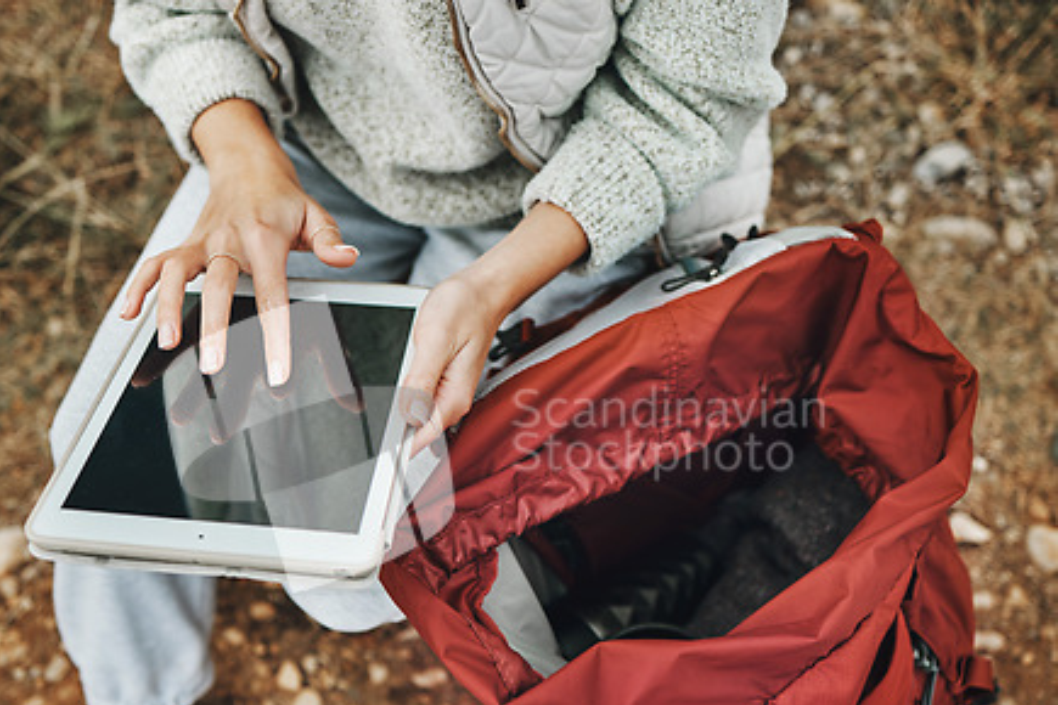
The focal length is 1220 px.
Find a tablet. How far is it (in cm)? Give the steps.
Pixel: (242, 443)
Edge pixels: (32, 545), (407, 361)
Size in pixels = sqrt((407 - 32)^2 + (545 - 361)^2) = 418 px
True size: about 21.0 cm
Depth = focal length * true size / size in pixels = 1220 * 21.0 / 418 = 61.3 cm
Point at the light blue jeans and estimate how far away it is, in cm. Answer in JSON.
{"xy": [176, 611], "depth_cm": 81.3}
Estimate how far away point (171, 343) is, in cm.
63.3
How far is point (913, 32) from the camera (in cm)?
115.8
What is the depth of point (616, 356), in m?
0.673
